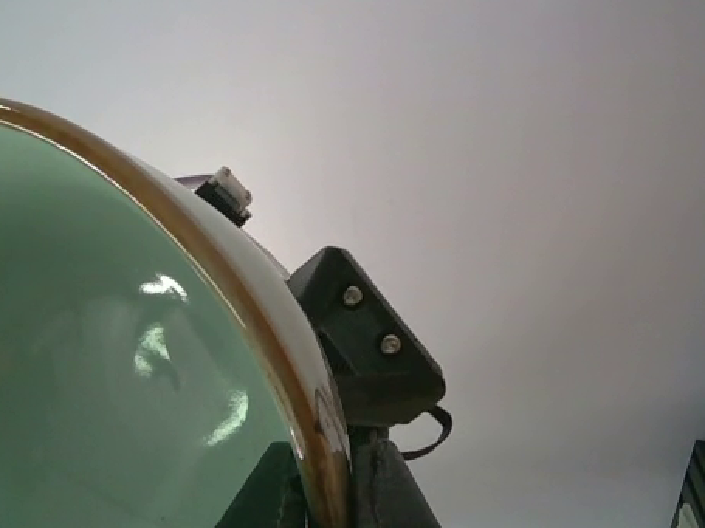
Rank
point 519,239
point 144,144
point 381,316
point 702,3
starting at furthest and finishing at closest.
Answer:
point 144,144, point 519,239, point 702,3, point 381,316

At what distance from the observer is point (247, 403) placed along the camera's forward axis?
11.5 centimetres

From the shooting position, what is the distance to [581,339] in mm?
658

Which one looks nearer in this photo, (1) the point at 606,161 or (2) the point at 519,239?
(1) the point at 606,161

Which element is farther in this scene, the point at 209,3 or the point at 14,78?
the point at 14,78

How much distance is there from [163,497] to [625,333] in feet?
2.008

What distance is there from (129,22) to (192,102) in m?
0.118

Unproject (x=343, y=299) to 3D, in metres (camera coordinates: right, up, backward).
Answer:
(-0.003, -0.012, -0.212)

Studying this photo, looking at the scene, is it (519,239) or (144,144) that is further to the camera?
(144,144)

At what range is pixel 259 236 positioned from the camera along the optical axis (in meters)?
0.720

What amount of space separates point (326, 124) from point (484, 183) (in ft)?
0.592

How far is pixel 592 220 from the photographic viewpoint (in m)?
0.619

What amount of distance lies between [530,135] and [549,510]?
441mm

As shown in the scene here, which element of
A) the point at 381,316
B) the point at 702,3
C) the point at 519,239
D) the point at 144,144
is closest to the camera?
the point at 381,316

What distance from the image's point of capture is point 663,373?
0.646m

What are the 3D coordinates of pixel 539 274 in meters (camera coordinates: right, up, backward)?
(0.198, -0.011, -0.649)

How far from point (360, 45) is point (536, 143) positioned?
0.674 feet

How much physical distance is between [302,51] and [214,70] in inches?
4.21

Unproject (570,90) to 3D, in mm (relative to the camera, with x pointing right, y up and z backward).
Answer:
(210, 167, -588)

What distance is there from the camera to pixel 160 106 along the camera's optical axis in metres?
0.703

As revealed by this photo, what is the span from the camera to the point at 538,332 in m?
0.668

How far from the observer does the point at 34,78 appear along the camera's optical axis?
73.6 cm

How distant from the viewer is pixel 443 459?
74.6 cm
